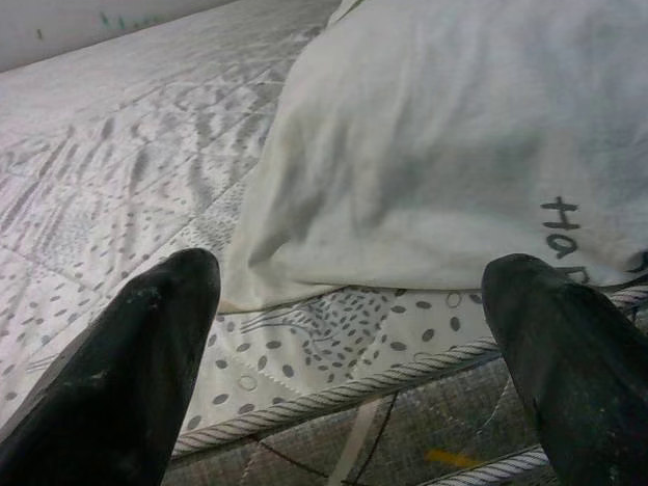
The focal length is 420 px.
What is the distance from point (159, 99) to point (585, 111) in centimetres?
62.4

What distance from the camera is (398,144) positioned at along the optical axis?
22.5 cm

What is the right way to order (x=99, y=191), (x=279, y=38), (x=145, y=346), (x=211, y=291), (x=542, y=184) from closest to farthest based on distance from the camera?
1. (x=145, y=346)
2. (x=211, y=291)
3. (x=542, y=184)
4. (x=99, y=191)
5. (x=279, y=38)

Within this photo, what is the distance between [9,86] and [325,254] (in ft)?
3.709

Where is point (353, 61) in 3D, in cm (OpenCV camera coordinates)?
(1.6, -10.1, 23.5)

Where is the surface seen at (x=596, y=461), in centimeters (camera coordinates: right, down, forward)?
(4.1, 3.3, 6.2)

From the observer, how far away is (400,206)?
0.794 ft

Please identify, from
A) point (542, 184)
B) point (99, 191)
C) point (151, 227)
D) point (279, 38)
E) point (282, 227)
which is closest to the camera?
point (542, 184)

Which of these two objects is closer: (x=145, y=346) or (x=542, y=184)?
(x=145, y=346)

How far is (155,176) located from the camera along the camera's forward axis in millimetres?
450

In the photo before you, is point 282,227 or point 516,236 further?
point 282,227

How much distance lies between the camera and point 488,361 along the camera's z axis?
0.210 meters

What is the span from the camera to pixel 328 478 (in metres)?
0.212

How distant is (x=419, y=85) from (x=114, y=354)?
7.82 inches

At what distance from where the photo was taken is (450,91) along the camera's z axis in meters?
0.210

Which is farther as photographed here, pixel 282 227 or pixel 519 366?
pixel 282 227

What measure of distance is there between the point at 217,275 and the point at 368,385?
132 mm

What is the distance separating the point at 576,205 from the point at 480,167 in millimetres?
48

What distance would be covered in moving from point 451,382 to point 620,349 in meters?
0.161

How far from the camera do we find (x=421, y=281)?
0.250 m

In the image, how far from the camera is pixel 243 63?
69.5cm

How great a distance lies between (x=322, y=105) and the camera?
242mm

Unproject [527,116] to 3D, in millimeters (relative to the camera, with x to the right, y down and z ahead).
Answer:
(95, -59, 197)
